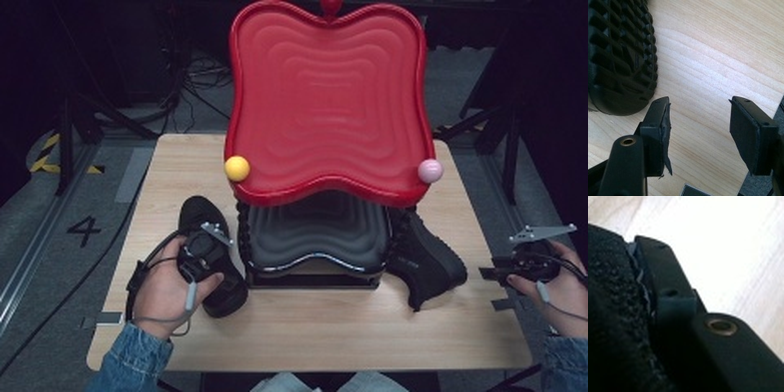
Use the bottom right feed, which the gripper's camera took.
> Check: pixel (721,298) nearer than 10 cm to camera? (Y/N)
N.
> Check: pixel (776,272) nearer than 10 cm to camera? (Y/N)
N.
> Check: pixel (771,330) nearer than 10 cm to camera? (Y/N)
N.
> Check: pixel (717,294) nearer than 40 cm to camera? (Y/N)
Y.
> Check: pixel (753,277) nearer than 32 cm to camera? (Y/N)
Y.
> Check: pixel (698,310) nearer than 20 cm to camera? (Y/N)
Y.
